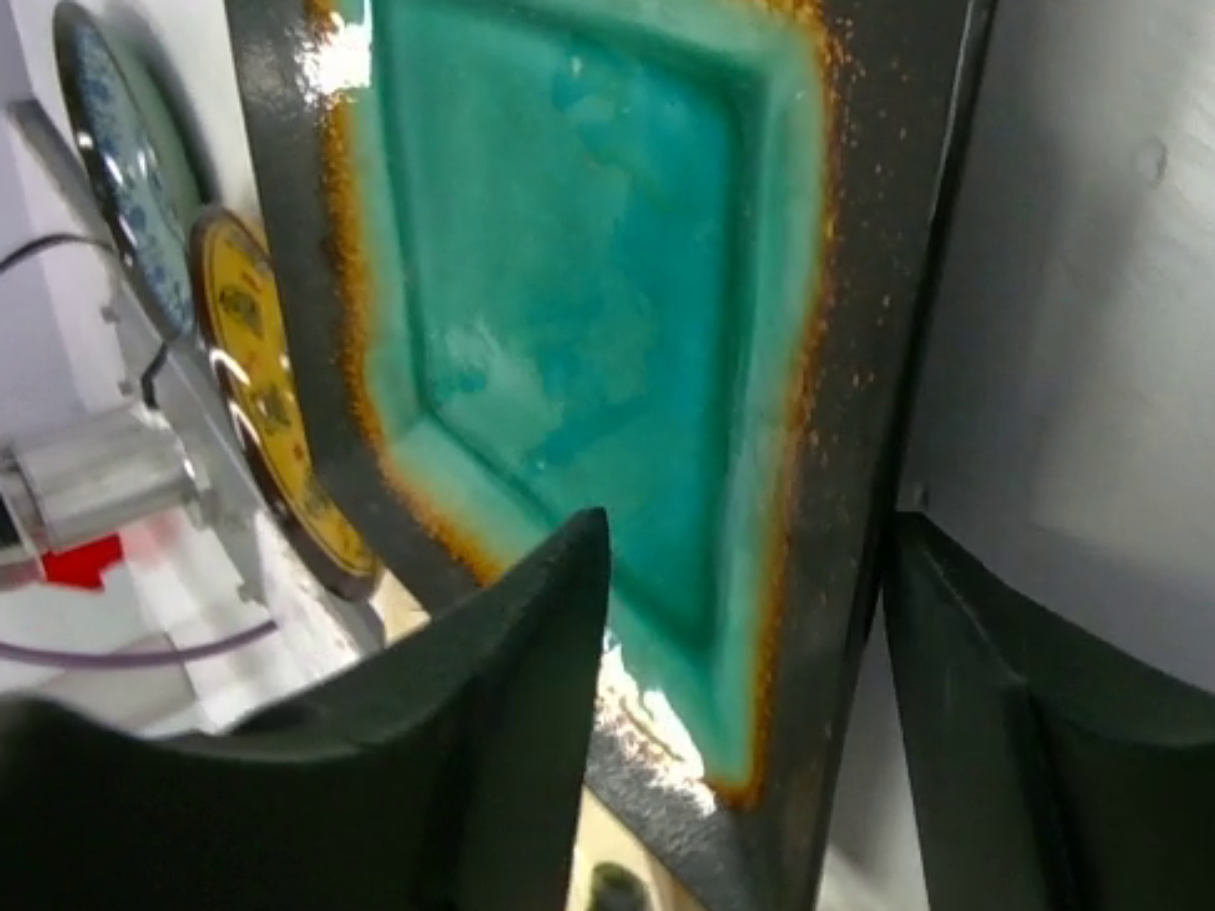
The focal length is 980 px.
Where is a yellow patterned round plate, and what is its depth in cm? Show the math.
Location: (230, 270)
Edges: (203, 210), (344, 597)
Apparent size = √((344 - 203)² + (597 - 210)²) = 412 px
Physical size ≈ 15.4 cm
Distance from the camera = focal length · physical size / apparent size = 980 · 15.4 / 412 = 36.6 cm
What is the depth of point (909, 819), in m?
0.184
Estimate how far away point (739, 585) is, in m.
0.175
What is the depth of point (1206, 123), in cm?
10.6
